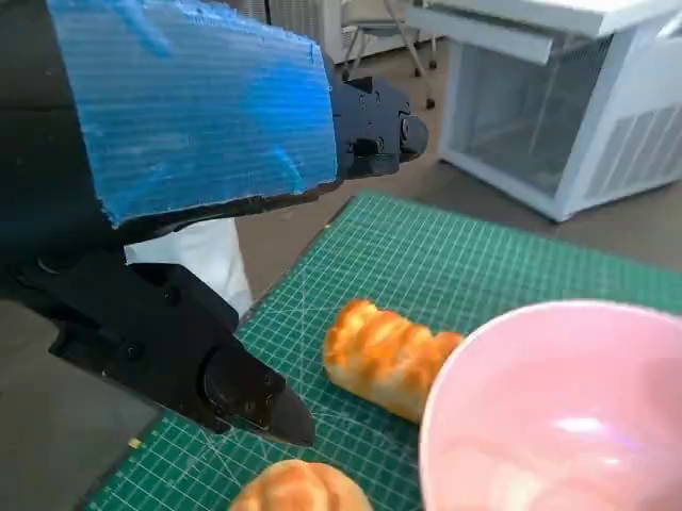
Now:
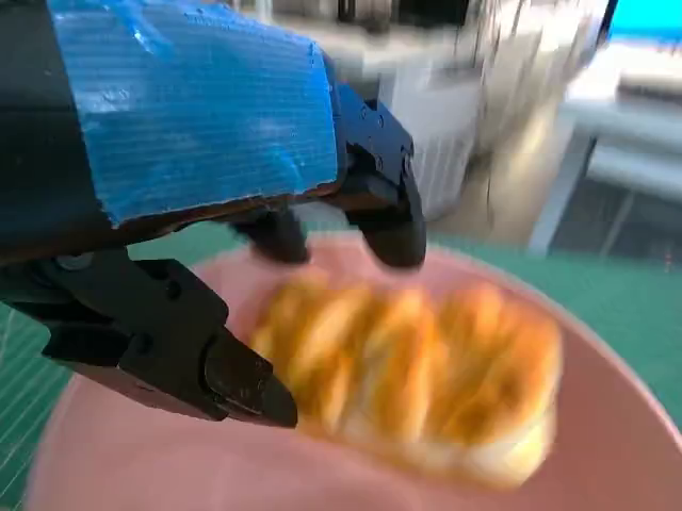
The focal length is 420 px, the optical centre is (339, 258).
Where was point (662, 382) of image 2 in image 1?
out of view
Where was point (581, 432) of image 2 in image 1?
out of view
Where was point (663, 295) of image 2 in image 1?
out of view
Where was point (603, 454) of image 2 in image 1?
out of view
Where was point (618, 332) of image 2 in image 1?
out of view
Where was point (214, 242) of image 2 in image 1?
[450, 258]
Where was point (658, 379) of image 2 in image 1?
out of view
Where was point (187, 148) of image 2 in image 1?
on the gripper
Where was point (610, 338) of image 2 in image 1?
out of view
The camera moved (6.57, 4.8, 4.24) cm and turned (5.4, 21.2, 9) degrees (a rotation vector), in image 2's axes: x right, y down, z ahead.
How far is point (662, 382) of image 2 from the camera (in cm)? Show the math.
In image 1: out of view, so can't triangulate
Depth ≈ 27.8 cm
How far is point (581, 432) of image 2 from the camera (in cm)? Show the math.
In image 1: out of view, so can't triangulate
Depth ≈ 16.9 cm
